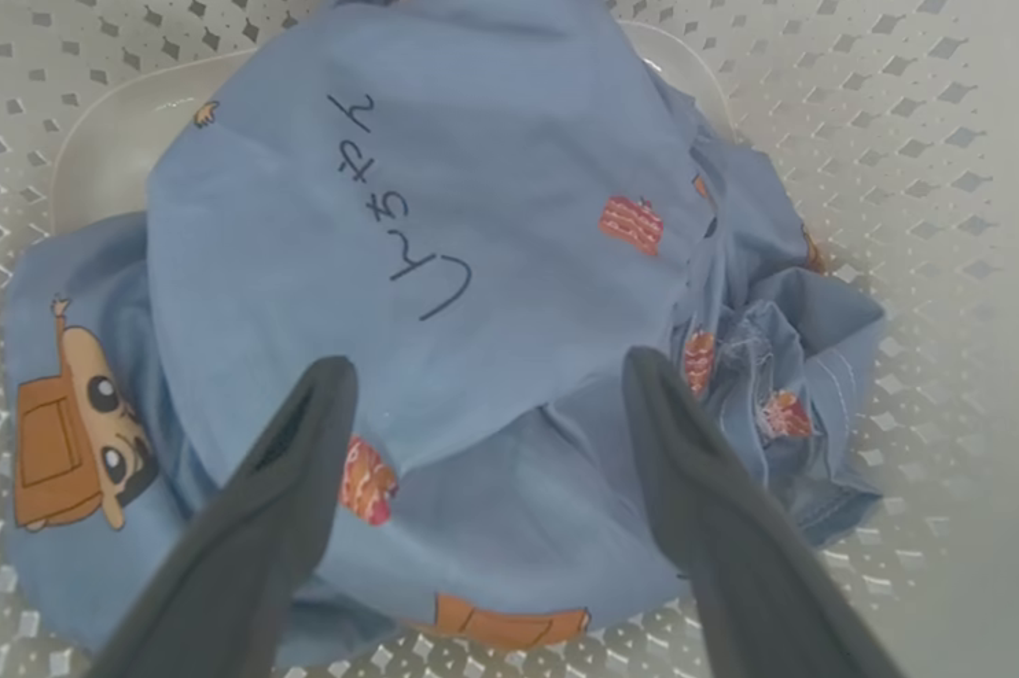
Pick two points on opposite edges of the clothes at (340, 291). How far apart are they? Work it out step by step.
Real size ≈ 14.4 cm
Edge pixels: (209, 101), (579, 634)
Apparent size = √((579 − 209)² + (634 − 101)²) = 649 px
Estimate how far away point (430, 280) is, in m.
0.135
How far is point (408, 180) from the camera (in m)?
0.140
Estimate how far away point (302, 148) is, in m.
0.138
